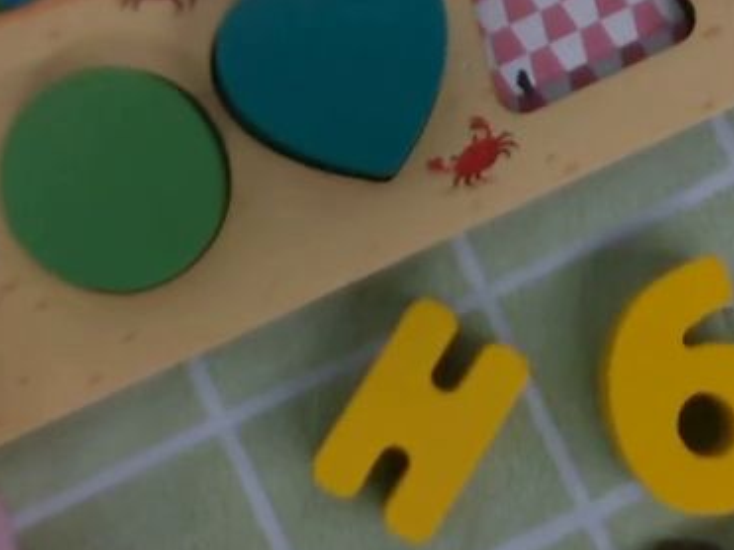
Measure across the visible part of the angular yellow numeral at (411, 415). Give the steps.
Physical size ~ 2.1 cm
Endpoints: (362, 383), (480, 459)
Size in pixels = sqrt((480 - 362)**2 + (459 - 383)**2) = 140 px
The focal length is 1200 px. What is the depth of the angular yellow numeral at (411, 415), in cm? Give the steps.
Depth = focal length * physical size / size in pixels = 1200 * 2.1 / 140 = 18.0 cm
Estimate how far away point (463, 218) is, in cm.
18.7
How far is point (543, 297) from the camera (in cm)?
19.4
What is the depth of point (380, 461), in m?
0.191
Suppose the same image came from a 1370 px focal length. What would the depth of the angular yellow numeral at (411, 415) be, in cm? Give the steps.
Depth = focal length * physical size / size in pixels = 1370 * 2.1 / 140 = 20.6 cm
